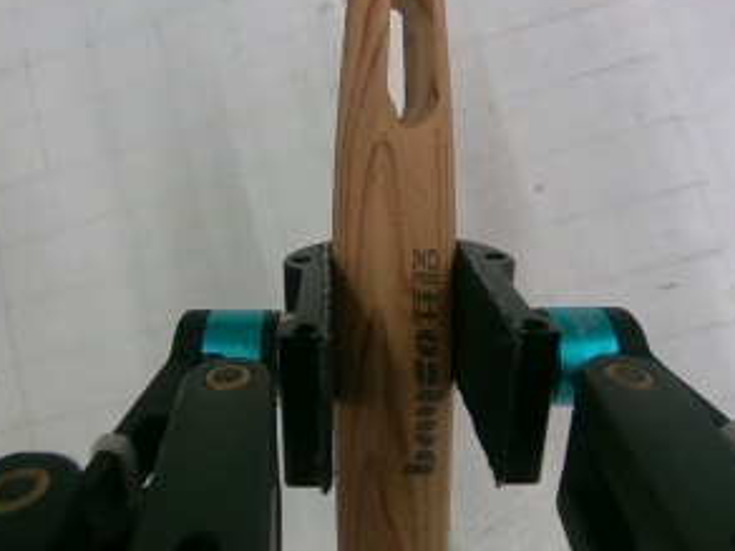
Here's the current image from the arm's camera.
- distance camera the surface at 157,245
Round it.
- 7in.
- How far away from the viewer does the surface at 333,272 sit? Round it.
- 4in.
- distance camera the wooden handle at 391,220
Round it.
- 4in.
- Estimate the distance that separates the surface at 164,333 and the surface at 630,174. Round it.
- 6in.
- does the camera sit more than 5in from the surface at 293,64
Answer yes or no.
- Yes.
